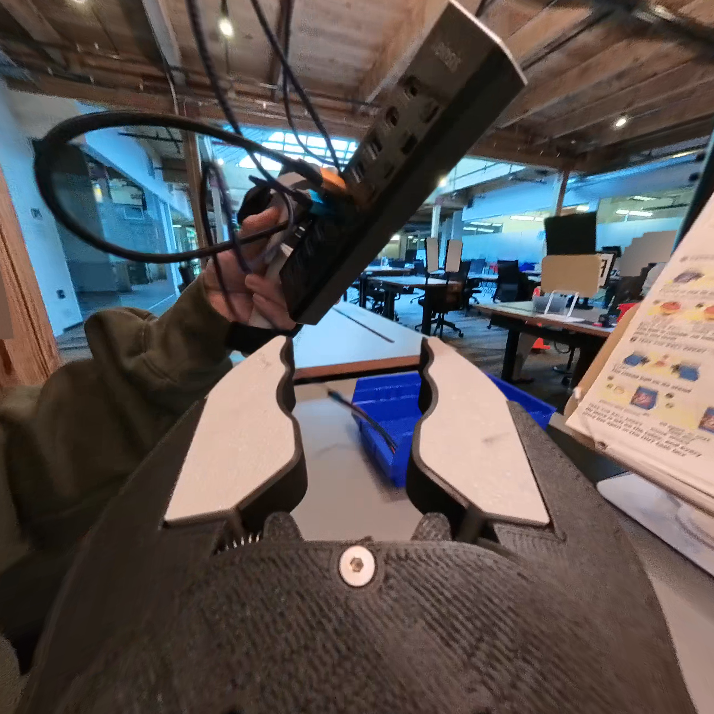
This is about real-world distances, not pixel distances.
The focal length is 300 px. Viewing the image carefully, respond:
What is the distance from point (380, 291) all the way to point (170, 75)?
12.398 feet

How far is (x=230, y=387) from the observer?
0.096 meters

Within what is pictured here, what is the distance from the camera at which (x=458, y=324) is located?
16.176 ft

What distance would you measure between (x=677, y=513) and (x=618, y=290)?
210.4cm

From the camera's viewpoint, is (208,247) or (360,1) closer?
(208,247)

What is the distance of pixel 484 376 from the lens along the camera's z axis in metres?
0.101

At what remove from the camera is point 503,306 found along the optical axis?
2.322m

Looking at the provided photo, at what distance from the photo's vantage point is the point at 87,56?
3.503 meters

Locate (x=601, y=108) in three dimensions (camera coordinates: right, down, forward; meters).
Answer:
(3.862, -3.939, 4.739)

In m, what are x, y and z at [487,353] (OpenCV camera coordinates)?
(1.547, -0.046, 3.555)

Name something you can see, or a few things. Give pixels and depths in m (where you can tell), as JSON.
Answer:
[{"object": "stand", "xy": [656, 367], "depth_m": 0.385}, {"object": "hub", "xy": [405, 174], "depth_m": 0.139}, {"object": "blue bin", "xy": [386, 417]}, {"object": "grey table", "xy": [340, 483], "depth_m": 0.467}]

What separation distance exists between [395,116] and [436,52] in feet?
0.085

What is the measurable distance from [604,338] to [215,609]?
2125 millimetres

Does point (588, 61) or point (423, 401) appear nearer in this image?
point (423, 401)

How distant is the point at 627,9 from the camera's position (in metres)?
2.491

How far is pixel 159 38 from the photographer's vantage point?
3087mm

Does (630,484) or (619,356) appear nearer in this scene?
(619,356)

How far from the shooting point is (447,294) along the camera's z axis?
153.64 inches
